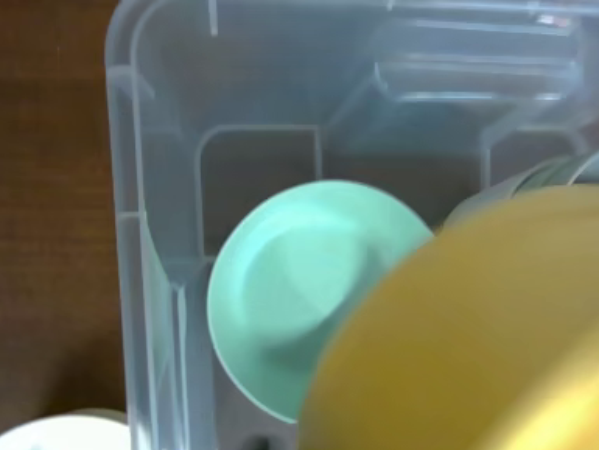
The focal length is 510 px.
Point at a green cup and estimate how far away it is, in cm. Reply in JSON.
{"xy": [319, 242], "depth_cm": 28.3}
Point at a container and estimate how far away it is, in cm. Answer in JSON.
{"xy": [413, 98], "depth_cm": 25.0}
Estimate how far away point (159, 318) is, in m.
0.171
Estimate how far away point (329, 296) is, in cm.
28.7
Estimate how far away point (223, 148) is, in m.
0.285
